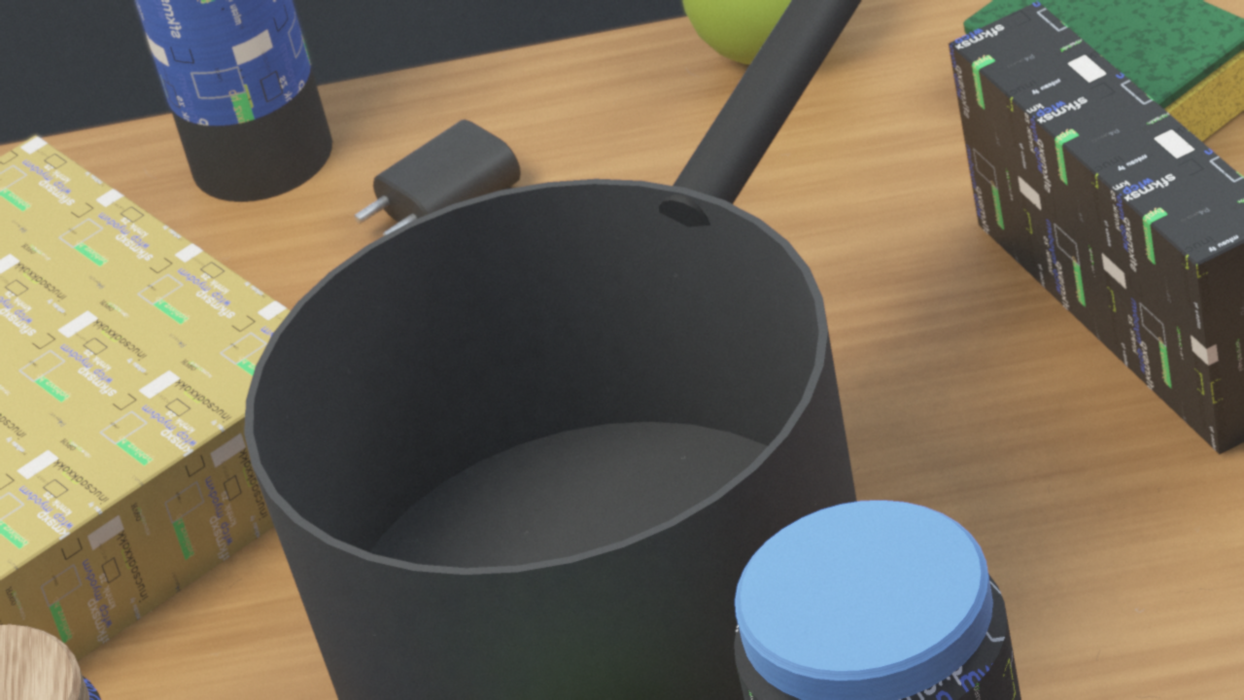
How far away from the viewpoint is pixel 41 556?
144.0 centimetres

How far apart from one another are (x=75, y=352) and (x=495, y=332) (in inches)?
6.43

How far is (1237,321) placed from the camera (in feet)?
4.629

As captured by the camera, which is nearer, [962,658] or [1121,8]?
[962,658]

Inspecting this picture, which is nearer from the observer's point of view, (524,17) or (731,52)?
(731,52)

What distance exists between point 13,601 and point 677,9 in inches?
71.13

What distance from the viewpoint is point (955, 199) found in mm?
1581

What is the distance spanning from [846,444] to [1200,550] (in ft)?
0.431

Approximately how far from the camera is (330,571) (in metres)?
1.334

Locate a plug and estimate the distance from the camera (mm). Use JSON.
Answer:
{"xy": [443, 174], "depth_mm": 1618}

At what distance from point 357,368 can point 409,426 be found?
4.0 cm

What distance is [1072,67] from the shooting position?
1.483 m

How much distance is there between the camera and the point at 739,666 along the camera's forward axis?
122.8 centimetres

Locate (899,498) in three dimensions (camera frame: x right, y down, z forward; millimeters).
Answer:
(99, 53, 1458)

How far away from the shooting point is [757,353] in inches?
57.26

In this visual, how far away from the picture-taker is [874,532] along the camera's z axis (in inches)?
48.54

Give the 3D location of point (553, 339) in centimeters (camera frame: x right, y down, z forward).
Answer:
(-2.5, -0.4, 148.6)

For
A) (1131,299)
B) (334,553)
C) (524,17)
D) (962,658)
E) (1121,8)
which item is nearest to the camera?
(962,658)
